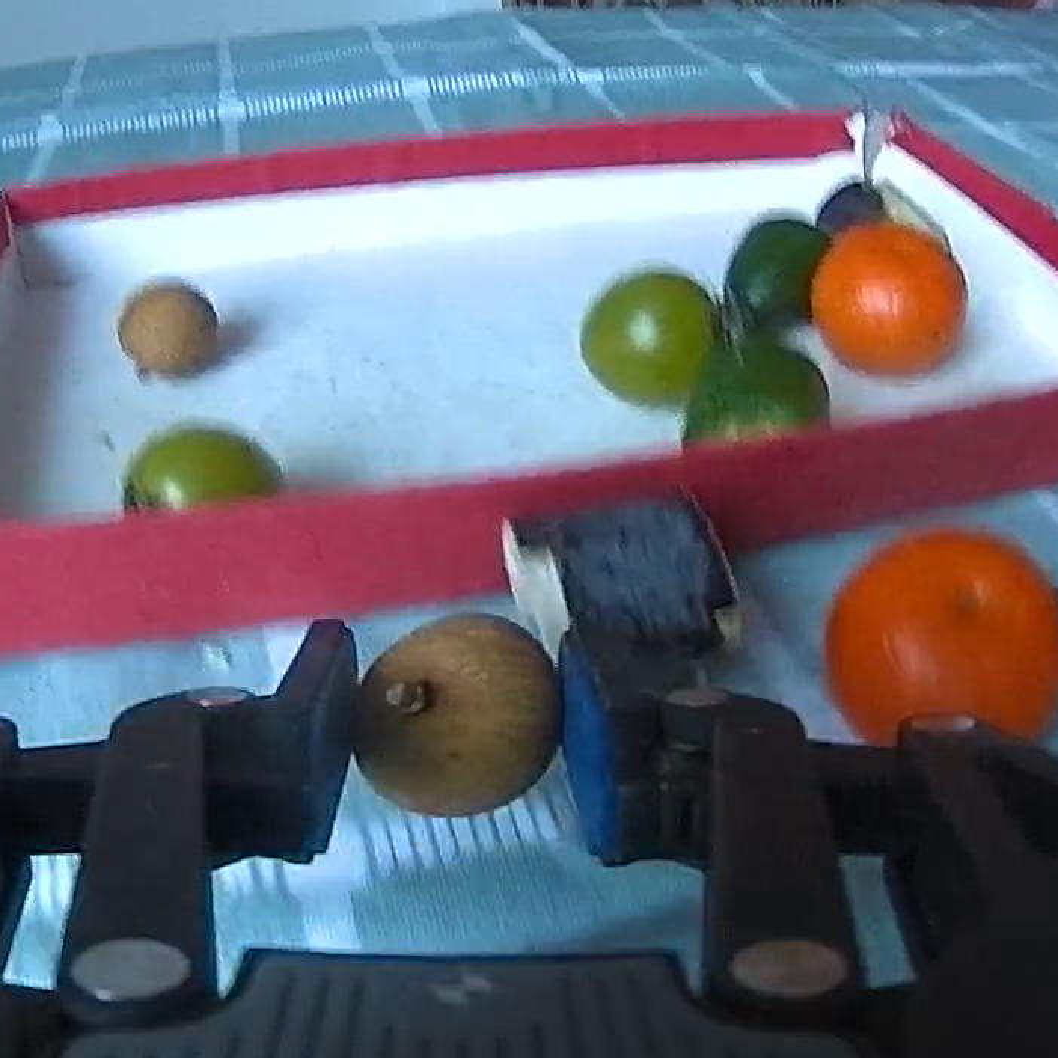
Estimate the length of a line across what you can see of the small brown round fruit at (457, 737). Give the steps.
Actual size ≈ 2.7 cm
Edges: (457, 615), (457, 819)
Apparent size = 819 - 615 = 204 px
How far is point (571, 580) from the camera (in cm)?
18.5
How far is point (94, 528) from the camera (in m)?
0.190
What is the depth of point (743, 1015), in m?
0.058
